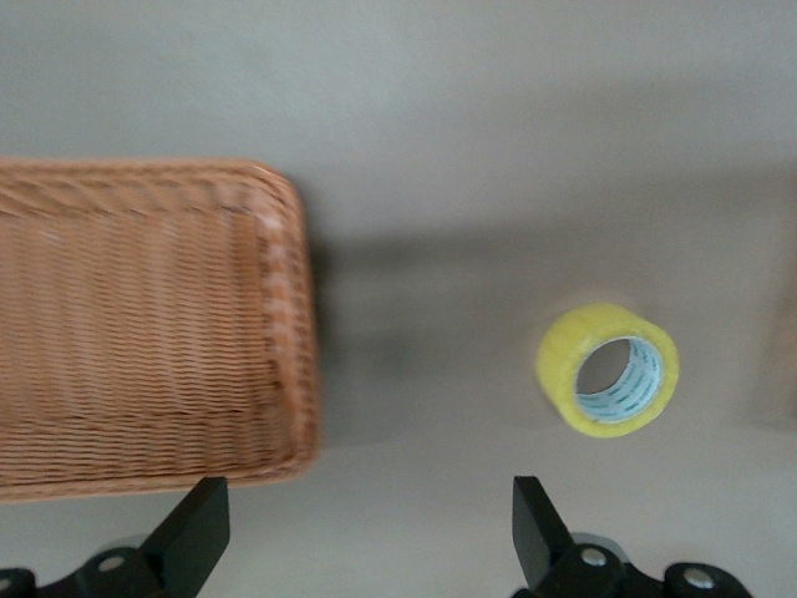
If the wrist turned the camera away from the tape, would it be turning left or right?
A: right
B: left
=> B: left
To set a cup down right next to the tape, which side of the image should it go on, left or right?
A: left
B: right
=> B: right
